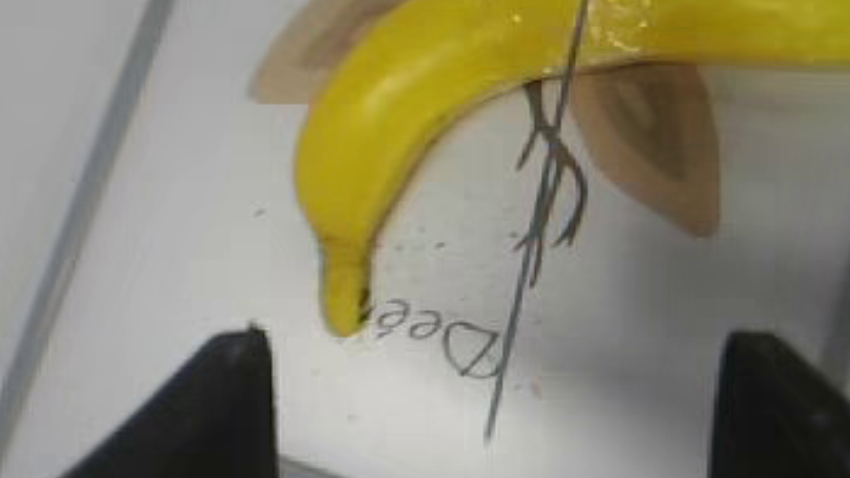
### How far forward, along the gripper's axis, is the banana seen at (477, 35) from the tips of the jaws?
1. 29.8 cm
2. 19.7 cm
2.

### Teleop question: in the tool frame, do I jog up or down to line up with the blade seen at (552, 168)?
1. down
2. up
1.

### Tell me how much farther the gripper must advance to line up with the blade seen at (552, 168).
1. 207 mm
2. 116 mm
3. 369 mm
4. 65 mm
1.

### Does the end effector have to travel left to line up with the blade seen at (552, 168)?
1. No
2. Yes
1.

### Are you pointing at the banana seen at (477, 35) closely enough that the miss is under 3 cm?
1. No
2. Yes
2.

